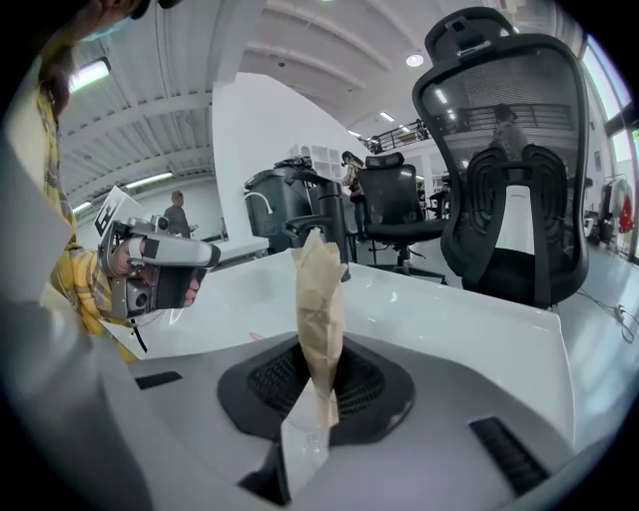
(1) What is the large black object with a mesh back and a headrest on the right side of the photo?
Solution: An office chair.
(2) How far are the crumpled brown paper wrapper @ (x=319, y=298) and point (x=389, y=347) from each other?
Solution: Roughly 5.0 cm.
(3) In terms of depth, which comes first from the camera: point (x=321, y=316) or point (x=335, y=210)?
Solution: Point (x=321, y=316) is nearer the lens.
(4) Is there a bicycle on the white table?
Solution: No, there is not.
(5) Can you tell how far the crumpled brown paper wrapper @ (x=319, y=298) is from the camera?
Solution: Looks like 7.5 cm.
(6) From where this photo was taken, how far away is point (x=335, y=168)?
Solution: 280.4 cm.
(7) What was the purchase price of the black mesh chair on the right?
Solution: The price of the chair cannot be determined from the photo.
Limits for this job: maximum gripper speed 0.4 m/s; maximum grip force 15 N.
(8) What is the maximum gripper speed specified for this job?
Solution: The maximum gripper speed is 0.4 m/s.
